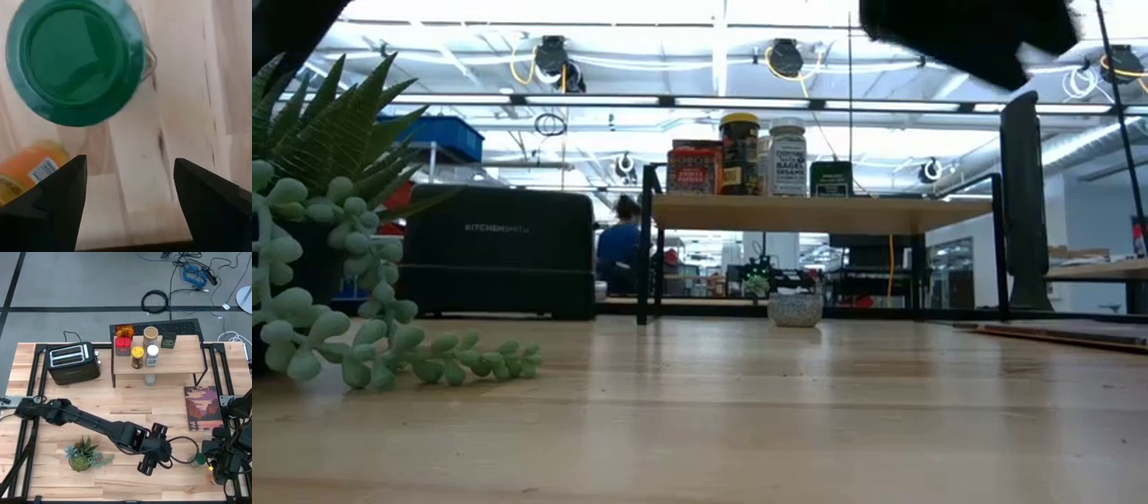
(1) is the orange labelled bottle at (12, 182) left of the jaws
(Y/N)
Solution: Y
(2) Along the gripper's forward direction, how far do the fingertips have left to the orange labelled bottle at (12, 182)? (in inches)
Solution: 0.5 inches
